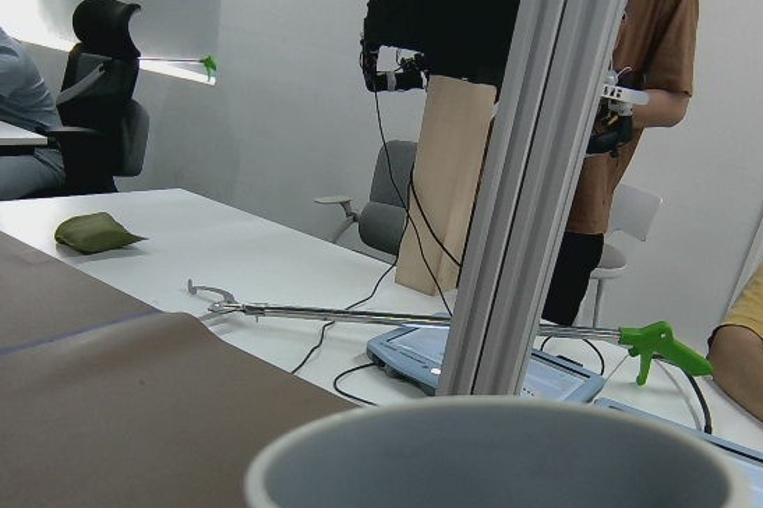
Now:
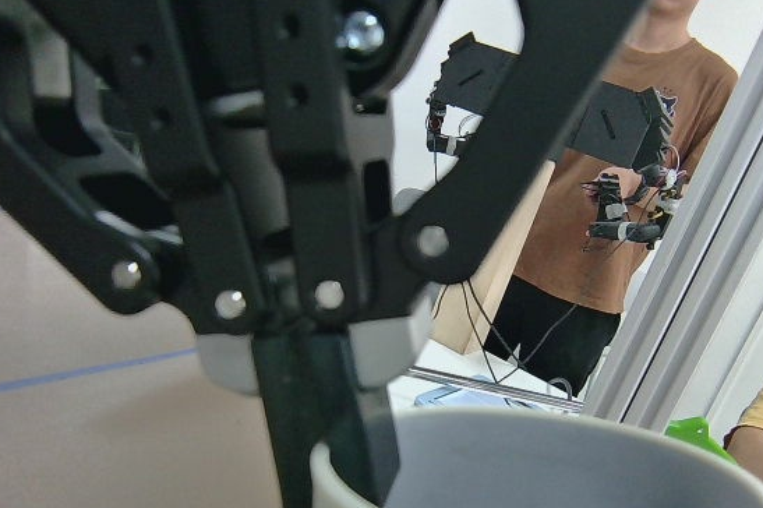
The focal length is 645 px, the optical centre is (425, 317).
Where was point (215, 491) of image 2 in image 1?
[101, 447]
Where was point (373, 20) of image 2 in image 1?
out of view
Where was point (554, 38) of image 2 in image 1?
out of view
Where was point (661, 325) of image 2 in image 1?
[506, 223]
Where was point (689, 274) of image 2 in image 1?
[522, 166]
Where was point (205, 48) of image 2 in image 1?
out of view
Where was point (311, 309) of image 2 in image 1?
moved
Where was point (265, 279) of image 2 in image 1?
moved
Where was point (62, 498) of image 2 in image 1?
out of view
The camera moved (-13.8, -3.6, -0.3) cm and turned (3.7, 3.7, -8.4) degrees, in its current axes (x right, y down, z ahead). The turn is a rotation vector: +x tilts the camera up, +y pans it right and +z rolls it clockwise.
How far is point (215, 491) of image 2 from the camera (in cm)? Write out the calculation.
Match in image 1: (101, 447)
Lens distortion: small
Corrected for the turn = (101, 447) rotated by (-3.7, -3.7, 8.4) degrees = (23, 442)
Disparity in x = 23 - 215 = -192 px
Pixels from centre = 23 - 425 = -402 px
Depth = (focal length · move right - pixels from centre · move ahead) / disparity = (645 · (-13.8) - (-402) · (-0.3)) / (-192) = (-8901 - 120.6) / (-192) = -9021.6 / (-192) = 47.0 cm
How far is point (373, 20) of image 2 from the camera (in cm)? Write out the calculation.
Match in image 1: out of view, so can't triangulate
Estimated depth ≈ 9.7 cm
